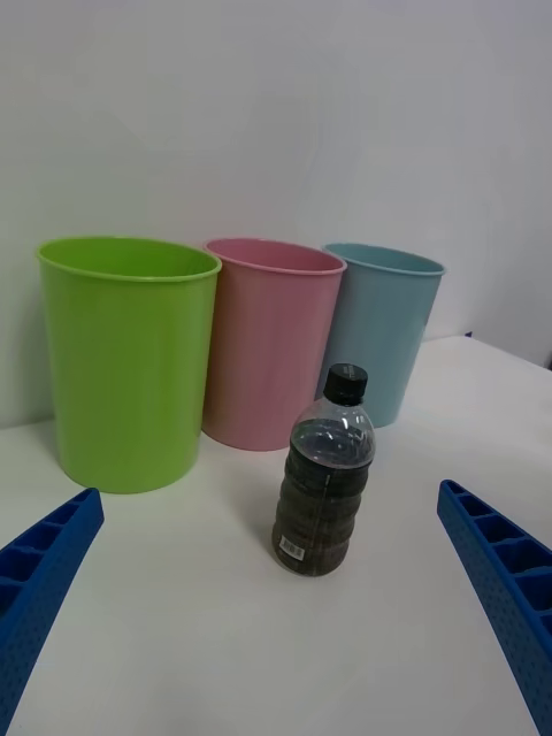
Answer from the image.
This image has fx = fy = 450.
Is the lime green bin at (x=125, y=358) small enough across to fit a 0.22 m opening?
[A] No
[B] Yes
B
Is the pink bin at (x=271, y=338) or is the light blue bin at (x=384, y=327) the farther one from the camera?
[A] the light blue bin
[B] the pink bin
A
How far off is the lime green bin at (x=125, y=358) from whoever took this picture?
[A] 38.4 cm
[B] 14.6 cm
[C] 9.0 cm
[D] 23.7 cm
A
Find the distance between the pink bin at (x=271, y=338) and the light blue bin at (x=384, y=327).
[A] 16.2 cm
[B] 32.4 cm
A
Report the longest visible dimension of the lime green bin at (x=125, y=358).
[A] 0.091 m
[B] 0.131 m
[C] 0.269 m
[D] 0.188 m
C
